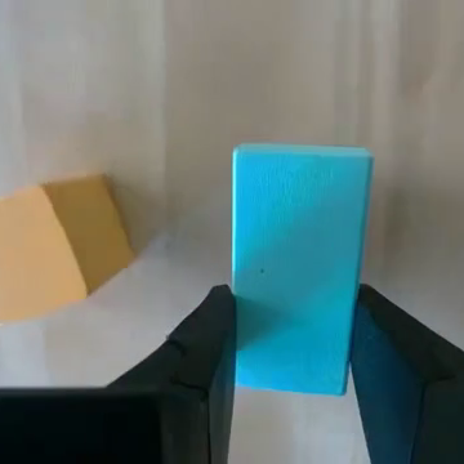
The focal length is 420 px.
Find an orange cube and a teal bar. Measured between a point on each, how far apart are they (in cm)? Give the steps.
Orange cube: pixel (39, 245), depth ~ 10.2 cm
Teal bar: pixel (299, 263), depth ~ 9.2 cm
Gap across the image ~ 6.3 cm
Depth gap = 10.2 - 9.2 = 1.0 cm
Distance = sqrt(gap across the image**2 + depth gap**2) = sqrt(6.3**2 + 1.0**2) = 6.4 cm
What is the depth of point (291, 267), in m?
0.092
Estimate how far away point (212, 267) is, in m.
0.130
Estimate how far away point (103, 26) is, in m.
0.118
